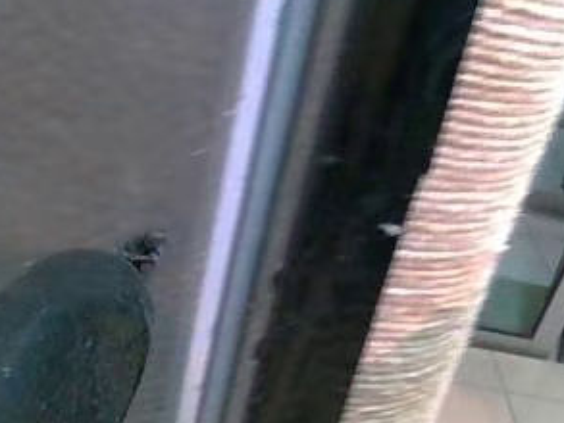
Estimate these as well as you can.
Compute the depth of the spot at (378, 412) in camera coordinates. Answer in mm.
120
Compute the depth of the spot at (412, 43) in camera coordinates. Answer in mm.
87
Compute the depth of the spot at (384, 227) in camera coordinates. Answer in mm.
101
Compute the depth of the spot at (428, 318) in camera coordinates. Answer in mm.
112
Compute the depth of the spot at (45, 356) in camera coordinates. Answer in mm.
73
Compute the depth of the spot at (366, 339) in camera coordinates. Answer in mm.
111
